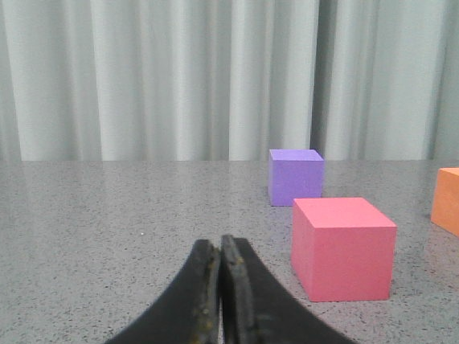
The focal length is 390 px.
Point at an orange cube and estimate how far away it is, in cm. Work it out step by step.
Pixel: (453, 212)
Endpoints: (453, 168), (453, 233)
Apparent size = 233 - 168 = 65 px
Real size: about 6.8 cm
Distance from the camera = focal length * real size / apparent size = 390 * 6.8 / 65 = 40.8 cm
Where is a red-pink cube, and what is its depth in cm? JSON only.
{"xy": [342, 237], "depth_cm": 28.5}
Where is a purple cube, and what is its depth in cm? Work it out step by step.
Pixel: (296, 170)
Endpoints: (268, 178), (322, 178)
Apparent size = 322 - 268 = 54 px
Real size: about 6.5 cm
Distance from the camera = focal length * real size / apparent size = 390 * 6.5 / 54 = 46.9 cm
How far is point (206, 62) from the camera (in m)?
0.712
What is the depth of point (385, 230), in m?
0.284
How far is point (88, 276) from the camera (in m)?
0.336
